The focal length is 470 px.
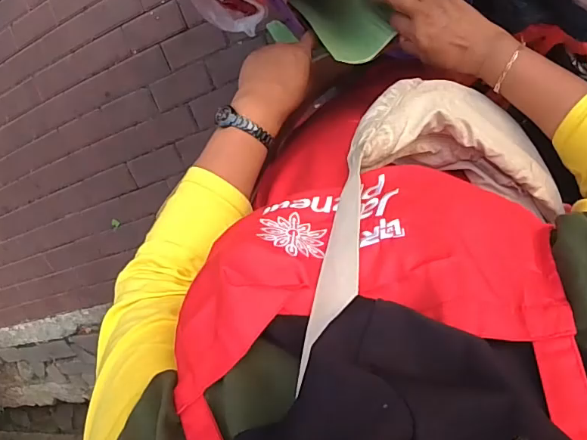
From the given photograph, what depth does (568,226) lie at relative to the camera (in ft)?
0.772

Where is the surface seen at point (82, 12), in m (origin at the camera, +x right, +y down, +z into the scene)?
(-0.674, -0.598, 1.227)

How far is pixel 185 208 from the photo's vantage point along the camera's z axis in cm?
44.4

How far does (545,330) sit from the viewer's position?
0.194 metres

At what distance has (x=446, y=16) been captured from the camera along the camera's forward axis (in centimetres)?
41.6

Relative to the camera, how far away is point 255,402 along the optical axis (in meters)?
0.230

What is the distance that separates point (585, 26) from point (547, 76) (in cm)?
30.6

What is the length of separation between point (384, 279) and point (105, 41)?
1.297m

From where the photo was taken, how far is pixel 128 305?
38.4 cm

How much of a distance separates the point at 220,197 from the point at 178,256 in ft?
0.230

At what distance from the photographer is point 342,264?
28.0 centimetres

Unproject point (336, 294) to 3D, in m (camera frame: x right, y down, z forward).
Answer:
(0.024, 0.044, 0.268)

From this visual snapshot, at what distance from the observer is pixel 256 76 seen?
487mm

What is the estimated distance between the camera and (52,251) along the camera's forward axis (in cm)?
166.2

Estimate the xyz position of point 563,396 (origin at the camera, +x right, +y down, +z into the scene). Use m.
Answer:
(0.112, 0.084, 0.169)
